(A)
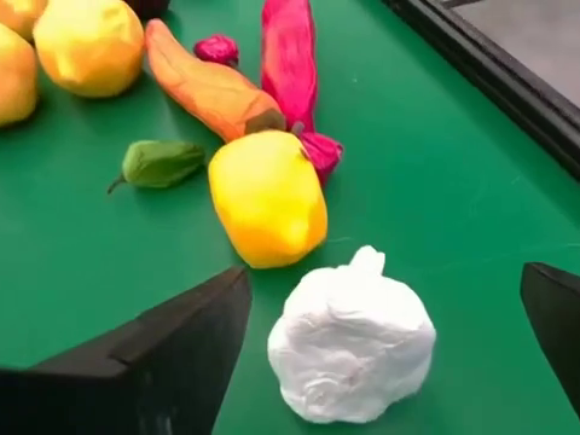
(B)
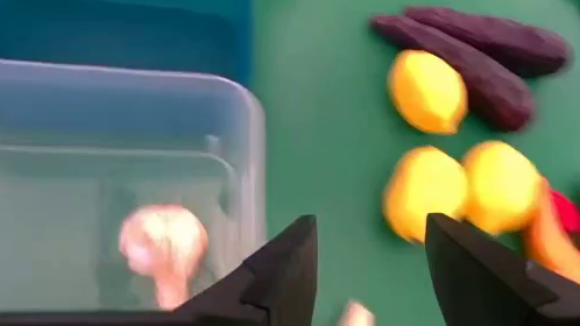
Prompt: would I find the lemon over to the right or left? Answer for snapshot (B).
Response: Right.

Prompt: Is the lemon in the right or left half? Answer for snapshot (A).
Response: Left.

